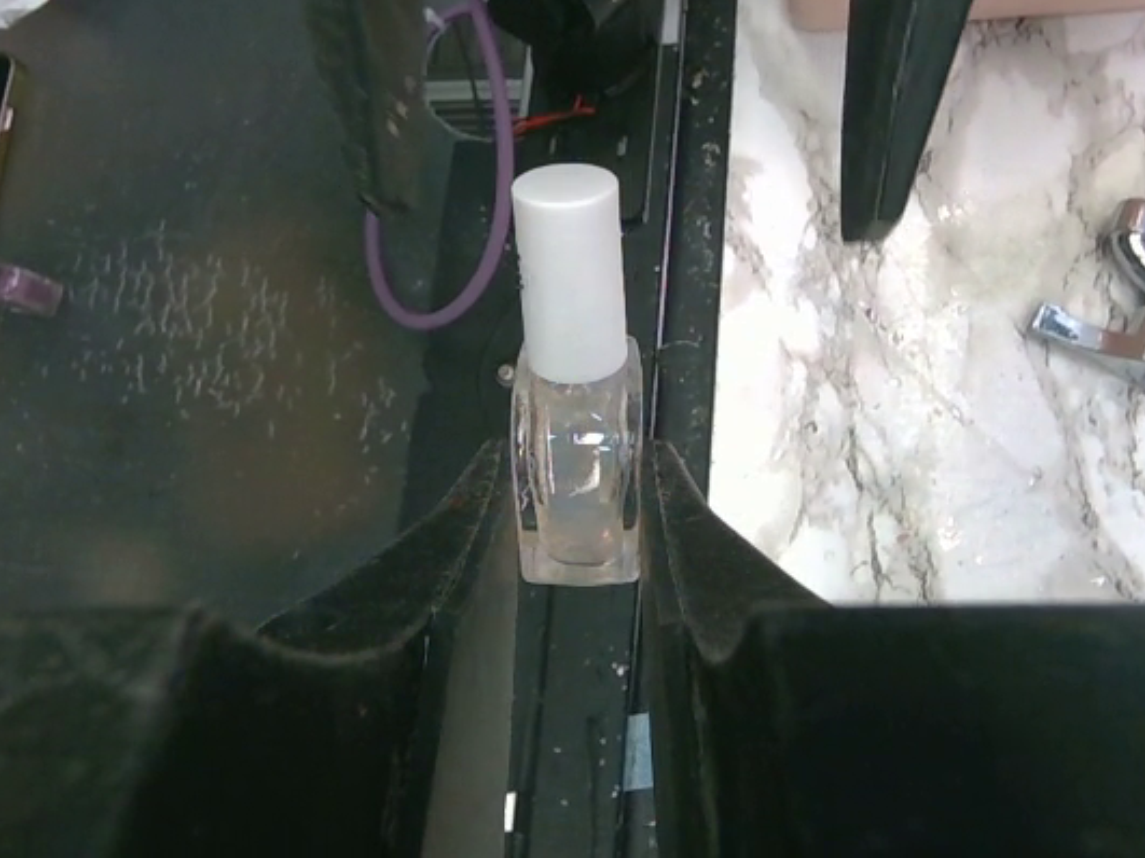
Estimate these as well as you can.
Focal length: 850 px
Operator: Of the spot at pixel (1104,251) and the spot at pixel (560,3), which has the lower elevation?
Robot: It's the spot at pixel (1104,251).
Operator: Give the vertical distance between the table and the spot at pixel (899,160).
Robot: Its height is 12.2 in.
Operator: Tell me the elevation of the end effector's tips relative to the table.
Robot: The tips are 10.5 in up.
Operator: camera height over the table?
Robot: The camera is at 16.3 in.
